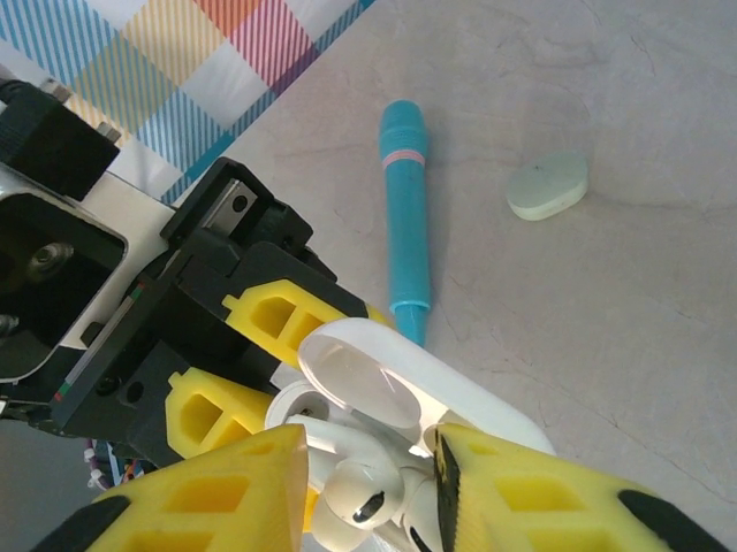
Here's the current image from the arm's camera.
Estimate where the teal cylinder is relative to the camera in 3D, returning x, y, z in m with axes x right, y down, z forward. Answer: [0.033, -0.047, 0.371]
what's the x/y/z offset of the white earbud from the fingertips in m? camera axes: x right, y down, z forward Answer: [-0.001, 0.009, -0.002]
